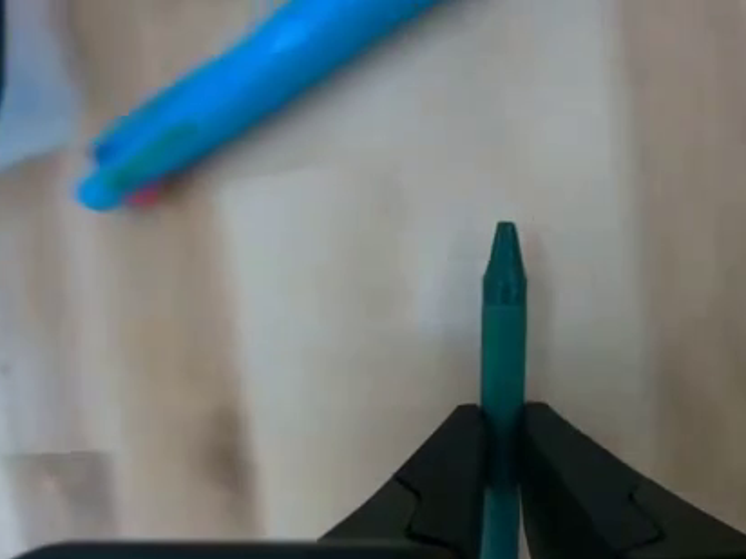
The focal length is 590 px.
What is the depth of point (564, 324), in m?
0.109
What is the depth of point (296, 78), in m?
0.112
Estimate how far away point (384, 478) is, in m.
0.123
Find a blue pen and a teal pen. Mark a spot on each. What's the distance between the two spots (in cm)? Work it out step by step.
Blue pen: at (315, 33), depth ≈ 10.8 cm
Teal pen: at (506, 279), depth ≈ 10.4 cm
Offset across the image ≈ 5.8 cm
Depth offset = 10.8 − 10.4 = 0.4 cm
Straight-line distance = √(offset across the image² + depth offset²) = √(5.8² + 0.4²) = 5.8 cm
